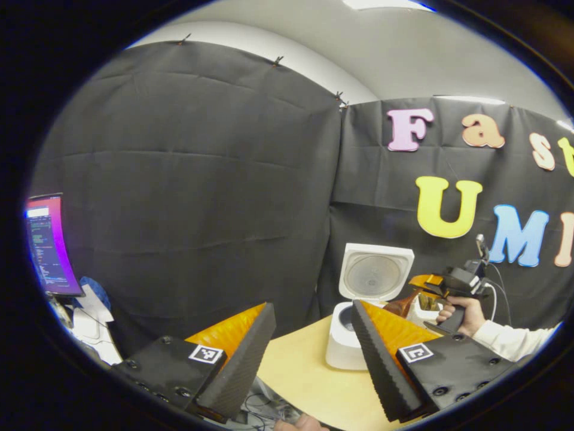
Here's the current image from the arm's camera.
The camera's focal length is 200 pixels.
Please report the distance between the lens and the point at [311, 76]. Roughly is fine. 160 cm.
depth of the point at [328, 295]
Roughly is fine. 116 cm.
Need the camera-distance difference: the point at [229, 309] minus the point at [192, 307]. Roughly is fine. 11 cm.
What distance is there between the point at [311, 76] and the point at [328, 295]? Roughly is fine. 244 cm.
